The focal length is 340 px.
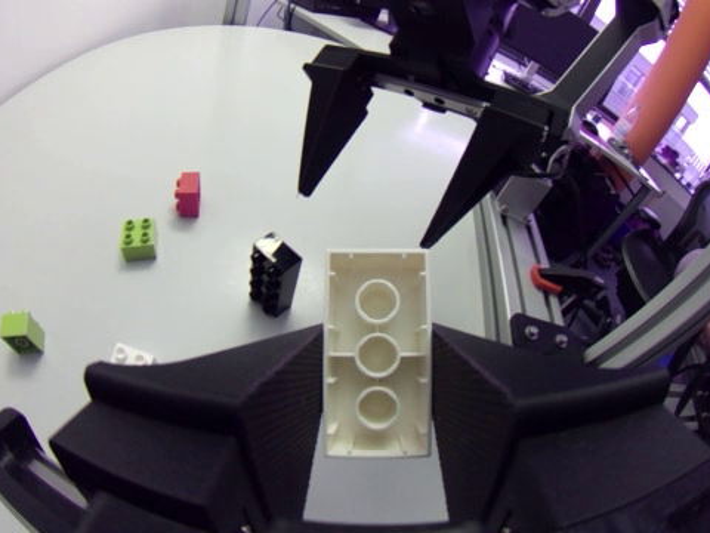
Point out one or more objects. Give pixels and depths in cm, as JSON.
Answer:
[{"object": "black brick", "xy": [275, 274], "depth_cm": 22.0}, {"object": "white long brick", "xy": [377, 363], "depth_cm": 9.8}]

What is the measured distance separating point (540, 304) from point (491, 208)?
0.460ft

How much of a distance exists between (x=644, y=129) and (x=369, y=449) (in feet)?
7.26

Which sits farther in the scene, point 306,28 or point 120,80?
point 306,28

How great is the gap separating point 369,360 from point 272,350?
33 mm

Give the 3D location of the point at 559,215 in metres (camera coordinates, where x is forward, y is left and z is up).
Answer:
(1.523, -1.079, 0.254)

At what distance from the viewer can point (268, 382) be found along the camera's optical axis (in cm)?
5.6

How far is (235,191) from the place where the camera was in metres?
0.34

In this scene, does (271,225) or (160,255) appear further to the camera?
(271,225)

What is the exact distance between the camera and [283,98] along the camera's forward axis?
1.615 ft

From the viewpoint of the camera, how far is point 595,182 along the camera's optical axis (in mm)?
1273

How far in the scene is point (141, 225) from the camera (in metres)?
0.25

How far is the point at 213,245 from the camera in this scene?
0.939 ft

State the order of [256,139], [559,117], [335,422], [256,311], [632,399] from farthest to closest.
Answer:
[256,139]
[256,311]
[559,117]
[335,422]
[632,399]

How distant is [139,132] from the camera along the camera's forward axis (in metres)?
0.35

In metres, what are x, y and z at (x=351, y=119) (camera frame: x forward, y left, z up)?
(0.191, 0.003, 0.089)

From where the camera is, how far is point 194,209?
291mm

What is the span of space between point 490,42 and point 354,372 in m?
0.19
